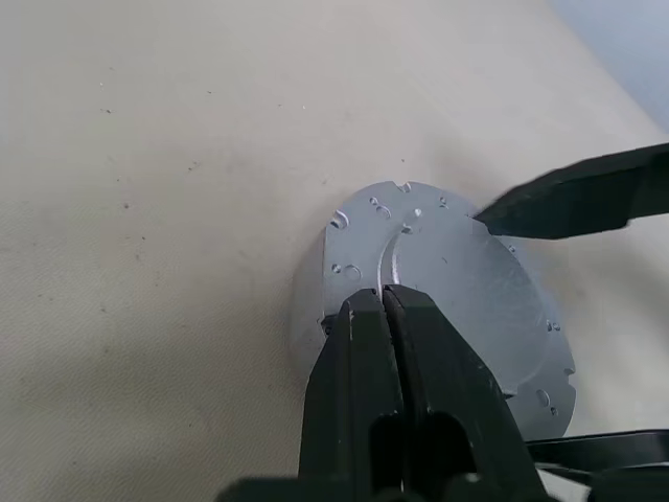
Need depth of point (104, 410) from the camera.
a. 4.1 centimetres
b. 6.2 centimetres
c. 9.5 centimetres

c

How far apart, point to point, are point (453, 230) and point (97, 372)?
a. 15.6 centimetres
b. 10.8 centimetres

b

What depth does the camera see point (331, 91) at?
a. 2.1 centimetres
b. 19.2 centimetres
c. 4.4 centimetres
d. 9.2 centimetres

b

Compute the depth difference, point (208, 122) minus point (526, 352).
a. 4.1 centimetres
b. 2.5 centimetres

b

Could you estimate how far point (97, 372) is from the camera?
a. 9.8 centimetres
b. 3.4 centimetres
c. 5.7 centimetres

a

